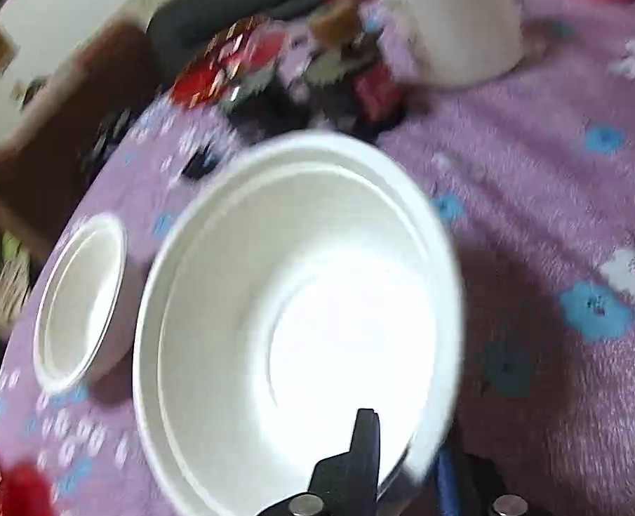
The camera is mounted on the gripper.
<question>Okay, how far behind the surface at (309, 439) does the surface at (182, 335) sit in cm?</question>
<answer>3.1</answer>
<question>Okay, how far behind the surface at (587, 404) does the white bowl at (294, 331) sit in cm?</question>
<answer>6.7</answer>
<question>Okay, how far behind the surface at (203, 199) does the surface at (451, 159) sit in cm?</question>
<answer>4.0</answer>
<question>Okay, how far behind the surface at (265, 201) does the surface at (433, 98) sit in cm?</question>
<answer>8.7</answer>
